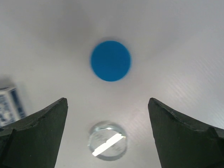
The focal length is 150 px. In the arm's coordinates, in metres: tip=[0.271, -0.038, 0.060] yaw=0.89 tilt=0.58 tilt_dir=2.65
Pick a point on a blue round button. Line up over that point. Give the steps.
Blue round button: pixel (110, 61)
Where the gripper would land: (113, 82)
Offset right in the image ≈ -0.003 m
Offset up in the image ≈ 0.029 m
Image right, in the arm's axes = (cos(yaw), sin(yaw)) = (cos(0.89), sin(0.89)) = (0.629, 0.777)
Image up, in the arm's axes = (-sin(yaw), cos(yaw)) = (-0.777, 0.629)
Move = offset right * image right + offset up * image up = -0.003 * (0.629, 0.777) + 0.029 * (-0.777, 0.629) = (-0.024, 0.016) m
Target = tip + move = (0.271, -0.038) + (-0.024, 0.016) = (0.247, -0.022) m
Distance to move = sqrt((-0.024)^2 + 0.016^2) = 0.029 m
Lined up to begin with (within 0.02 m)? 0.029 >= 0.02, so no
